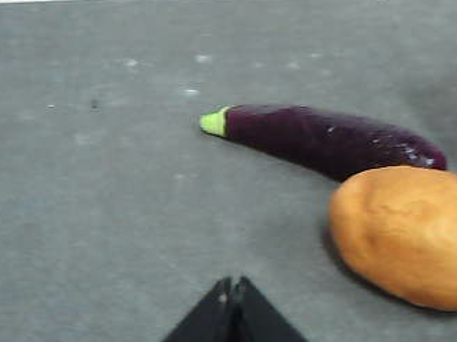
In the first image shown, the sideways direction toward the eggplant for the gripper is right.
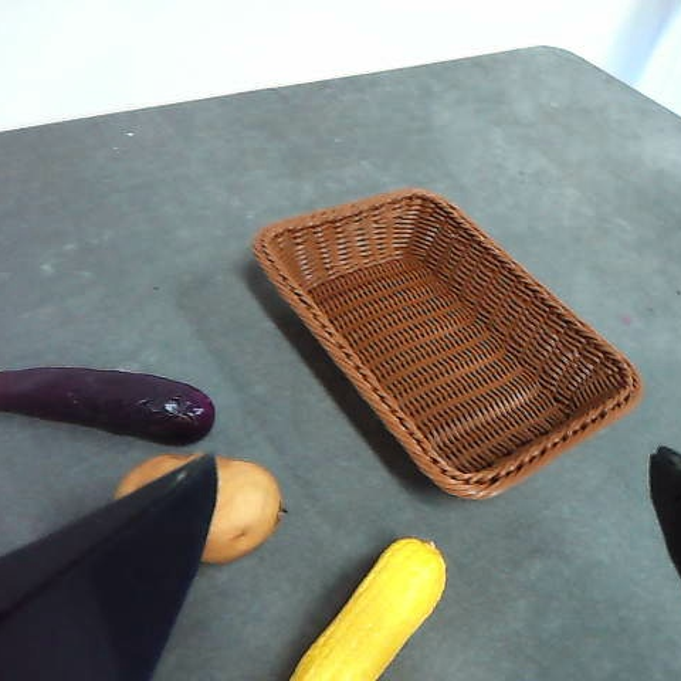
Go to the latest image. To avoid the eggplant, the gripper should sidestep right.
